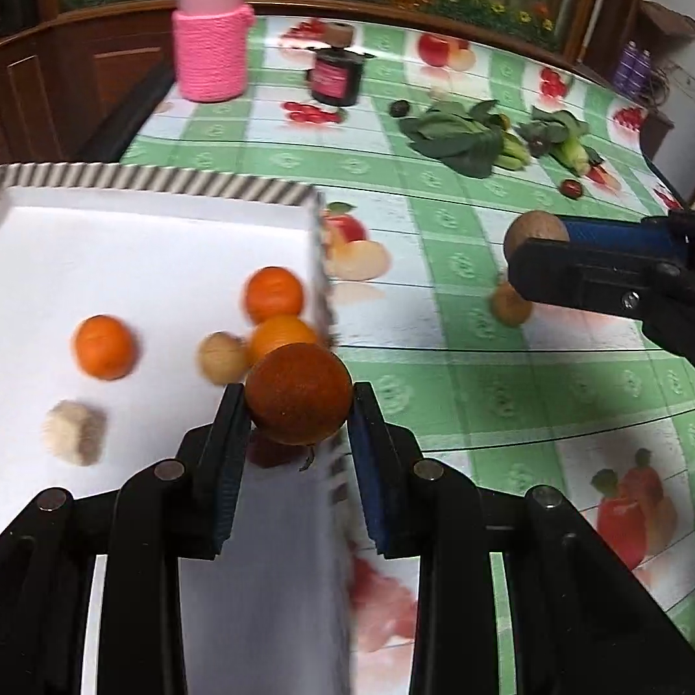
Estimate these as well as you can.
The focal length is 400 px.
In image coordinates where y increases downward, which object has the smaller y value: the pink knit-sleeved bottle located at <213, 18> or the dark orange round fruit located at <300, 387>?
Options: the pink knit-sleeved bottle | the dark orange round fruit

the pink knit-sleeved bottle

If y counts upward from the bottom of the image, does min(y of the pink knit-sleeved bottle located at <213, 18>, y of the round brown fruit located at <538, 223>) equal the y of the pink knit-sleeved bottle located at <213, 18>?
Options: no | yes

no

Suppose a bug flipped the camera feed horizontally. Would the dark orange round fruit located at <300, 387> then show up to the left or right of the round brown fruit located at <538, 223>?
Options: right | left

right

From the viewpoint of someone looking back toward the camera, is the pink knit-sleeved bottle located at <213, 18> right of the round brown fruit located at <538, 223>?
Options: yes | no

yes

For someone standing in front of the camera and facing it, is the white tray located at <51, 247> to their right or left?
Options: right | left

right

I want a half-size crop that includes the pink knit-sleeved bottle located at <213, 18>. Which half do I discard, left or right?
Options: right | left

right

